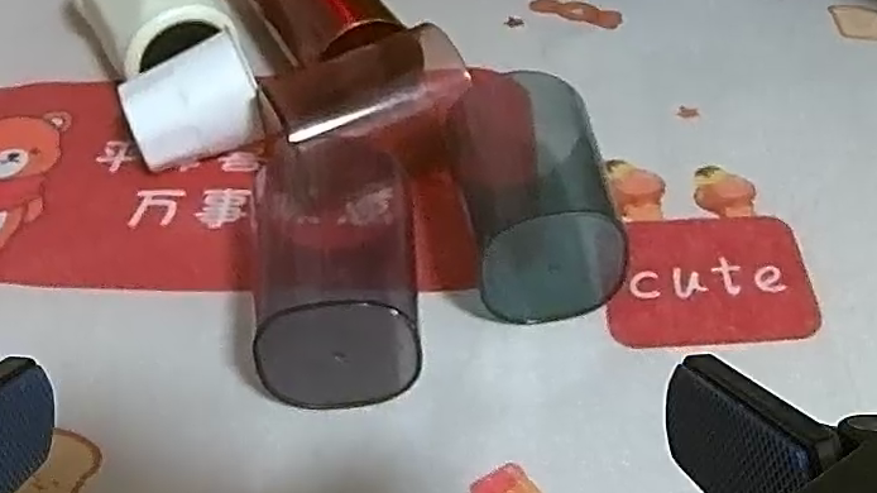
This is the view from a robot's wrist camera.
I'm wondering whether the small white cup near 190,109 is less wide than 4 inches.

yes

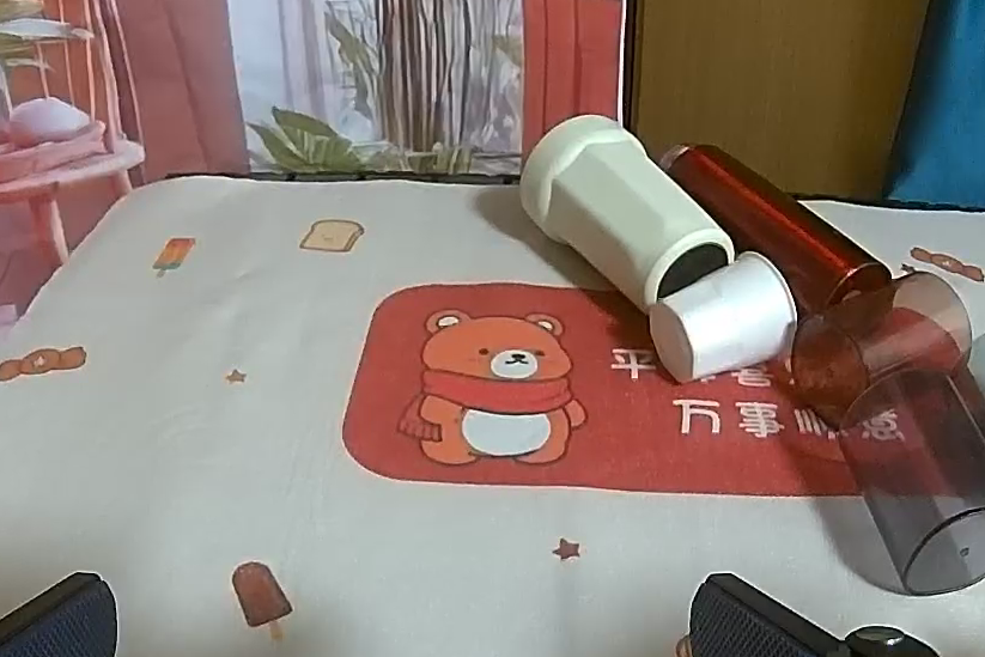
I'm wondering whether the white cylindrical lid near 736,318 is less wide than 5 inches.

yes

